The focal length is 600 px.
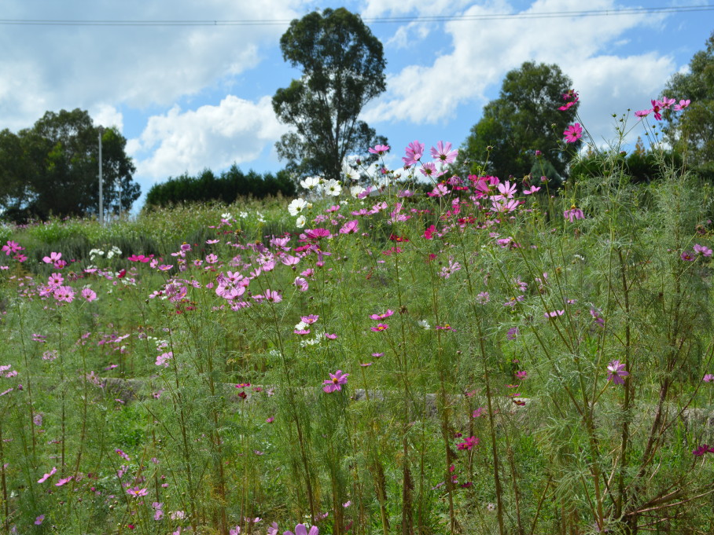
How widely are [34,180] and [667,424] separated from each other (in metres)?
37.9

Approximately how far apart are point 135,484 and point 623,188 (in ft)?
6.99

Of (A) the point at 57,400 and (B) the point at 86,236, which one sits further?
(B) the point at 86,236

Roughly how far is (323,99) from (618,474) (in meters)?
29.5

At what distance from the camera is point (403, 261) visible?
2.66 m

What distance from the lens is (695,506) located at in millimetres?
1843

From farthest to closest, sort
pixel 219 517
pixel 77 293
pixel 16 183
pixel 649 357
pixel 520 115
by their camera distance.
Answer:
pixel 16 183 → pixel 520 115 → pixel 77 293 → pixel 219 517 → pixel 649 357

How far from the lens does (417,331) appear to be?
219 centimetres

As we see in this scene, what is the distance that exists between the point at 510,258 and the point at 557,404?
0.52 metres

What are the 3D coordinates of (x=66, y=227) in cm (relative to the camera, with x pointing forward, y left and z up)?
(1493, 722, 100)

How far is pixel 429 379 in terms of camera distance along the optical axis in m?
2.11

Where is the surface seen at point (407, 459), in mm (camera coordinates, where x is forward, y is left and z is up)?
(1936, -165, -622)

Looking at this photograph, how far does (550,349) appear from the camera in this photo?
5.71 ft

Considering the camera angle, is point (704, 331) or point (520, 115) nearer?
point (704, 331)

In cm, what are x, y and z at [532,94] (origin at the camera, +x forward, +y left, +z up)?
(2958, -873, 860)

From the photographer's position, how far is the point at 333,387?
197 cm

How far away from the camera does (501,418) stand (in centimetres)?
205

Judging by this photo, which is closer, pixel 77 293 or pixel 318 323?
pixel 318 323

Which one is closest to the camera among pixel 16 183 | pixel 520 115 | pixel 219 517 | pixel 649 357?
pixel 649 357

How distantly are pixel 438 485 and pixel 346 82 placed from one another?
29212 mm

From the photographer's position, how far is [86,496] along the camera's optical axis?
225cm

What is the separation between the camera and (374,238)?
12.2 feet

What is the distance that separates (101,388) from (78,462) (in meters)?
0.47
